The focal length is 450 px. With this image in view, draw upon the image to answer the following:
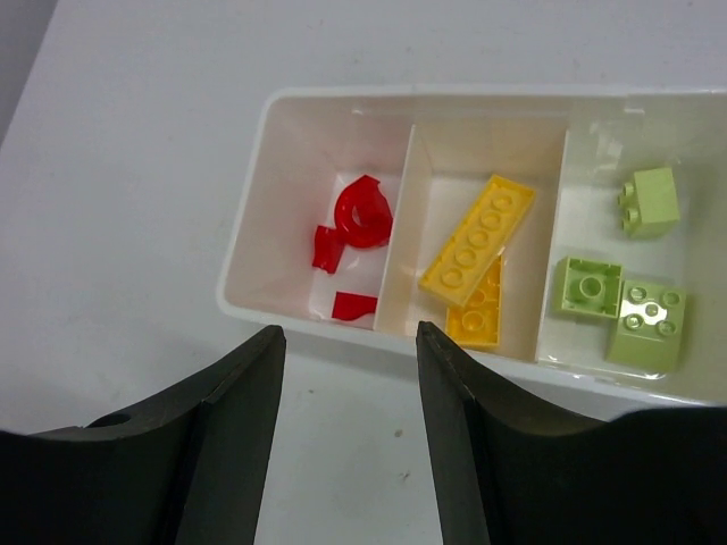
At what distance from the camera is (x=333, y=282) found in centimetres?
33.5

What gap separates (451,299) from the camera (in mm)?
262

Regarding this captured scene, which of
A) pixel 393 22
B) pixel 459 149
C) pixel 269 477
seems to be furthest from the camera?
pixel 393 22

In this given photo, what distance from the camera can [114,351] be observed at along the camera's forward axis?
393 mm

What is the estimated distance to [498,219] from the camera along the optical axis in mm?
287

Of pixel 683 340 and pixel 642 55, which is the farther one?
pixel 642 55

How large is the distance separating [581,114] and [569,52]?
124 mm

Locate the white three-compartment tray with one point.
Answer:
[295,308]

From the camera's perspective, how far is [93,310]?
41.1cm

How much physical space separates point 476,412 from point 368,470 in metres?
0.250

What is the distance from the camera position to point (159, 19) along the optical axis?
0.468m

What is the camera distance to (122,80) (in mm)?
466

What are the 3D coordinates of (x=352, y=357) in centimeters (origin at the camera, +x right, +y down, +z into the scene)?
(-0.9, 5.8, 32.1)

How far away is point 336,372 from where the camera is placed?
323 millimetres

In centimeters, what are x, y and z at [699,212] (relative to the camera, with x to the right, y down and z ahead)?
(19.0, -3.6, 25.3)

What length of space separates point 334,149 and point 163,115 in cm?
22.1

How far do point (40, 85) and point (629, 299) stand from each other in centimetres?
62.8

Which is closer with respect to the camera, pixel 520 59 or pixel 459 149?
pixel 459 149
